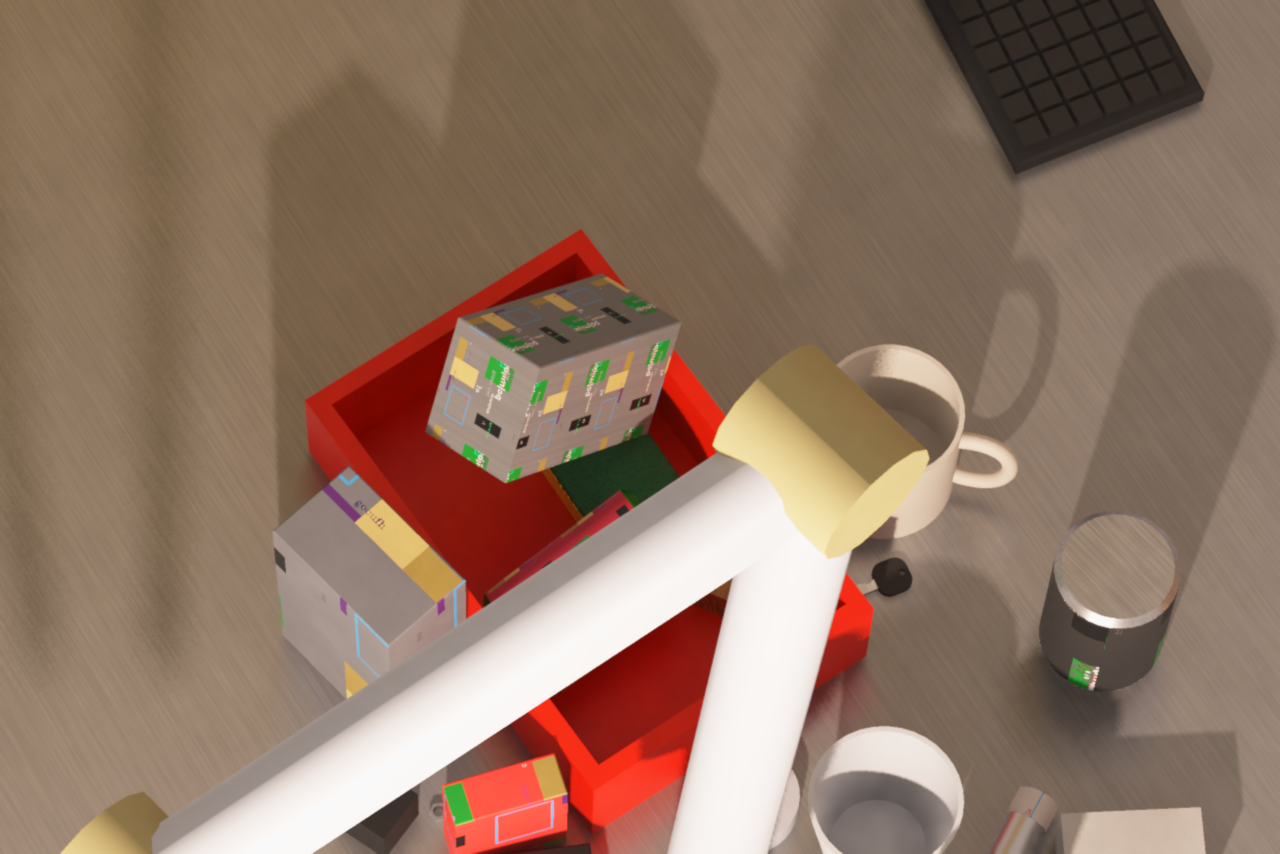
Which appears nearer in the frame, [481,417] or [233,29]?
[481,417]

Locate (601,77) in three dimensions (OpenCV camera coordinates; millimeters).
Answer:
(-24, -219, 3482)

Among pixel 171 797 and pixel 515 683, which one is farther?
pixel 171 797

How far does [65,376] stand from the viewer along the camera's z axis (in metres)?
3.39

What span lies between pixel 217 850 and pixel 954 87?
103.5cm

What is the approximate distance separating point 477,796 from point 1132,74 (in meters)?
0.65

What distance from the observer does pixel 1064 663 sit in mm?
3300

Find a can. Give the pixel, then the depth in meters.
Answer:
[1109, 601], 3.226 meters

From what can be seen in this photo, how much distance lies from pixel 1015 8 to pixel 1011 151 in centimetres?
10.0

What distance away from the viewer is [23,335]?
340.1 centimetres

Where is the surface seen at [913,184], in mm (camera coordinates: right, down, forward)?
(170, -151, 3456)

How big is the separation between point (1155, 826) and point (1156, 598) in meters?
0.13

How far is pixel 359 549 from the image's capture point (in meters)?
3.17

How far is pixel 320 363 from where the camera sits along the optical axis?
3.40m

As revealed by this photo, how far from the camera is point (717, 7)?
3.50 metres

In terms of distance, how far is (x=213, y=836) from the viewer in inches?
103.22

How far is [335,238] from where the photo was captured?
3.43 m

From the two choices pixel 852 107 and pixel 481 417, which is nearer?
pixel 481 417
